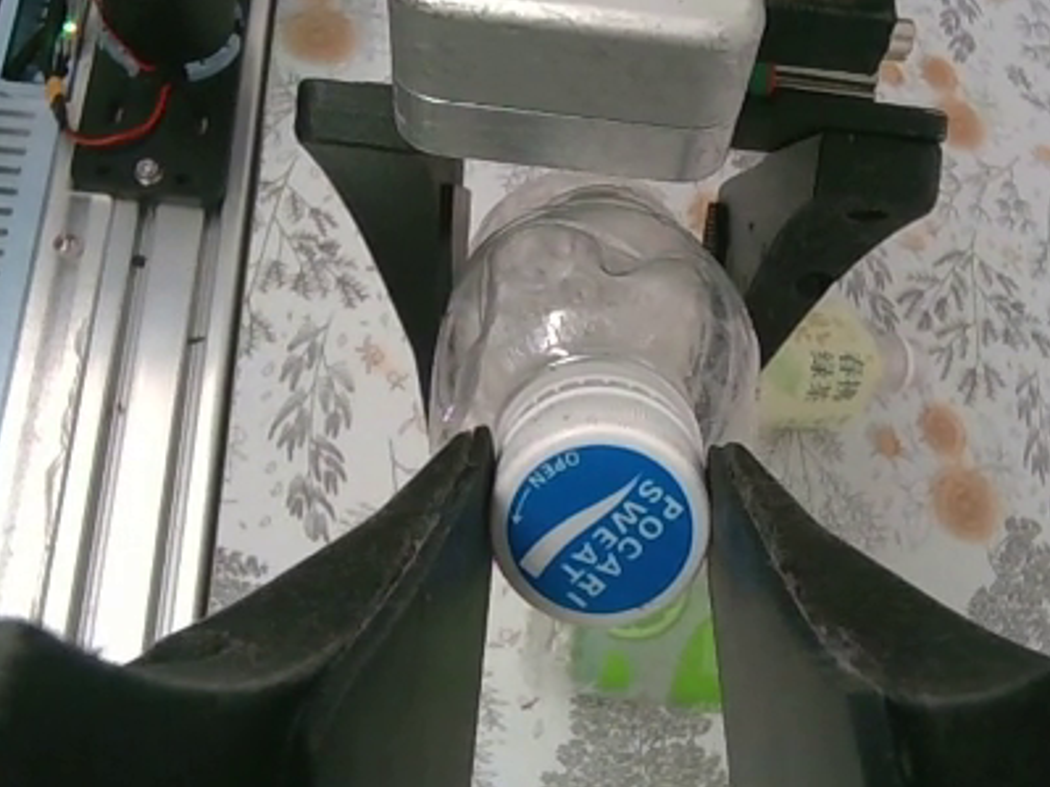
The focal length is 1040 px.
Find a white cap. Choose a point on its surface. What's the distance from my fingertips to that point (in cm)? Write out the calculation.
Where the fingertips would meet: at (600, 463), depth ≈ 14.9 cm
White cap: at (598, 504), depth ≈ 13.5 cm
Ahead = object depth - fingertip depth = 13.5 - 14.9 = -1.4 cm
Right of the fingertips ≈ 0.0 cm
Down from the fingertips ≈ 0.3 cm
Total distance = √(ahead² + right² + down²) = √((-1.4)² + 0.0² + 0.3²) = 1.4 cm
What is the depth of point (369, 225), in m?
0.202
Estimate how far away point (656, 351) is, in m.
0.162
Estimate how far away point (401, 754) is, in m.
0.083
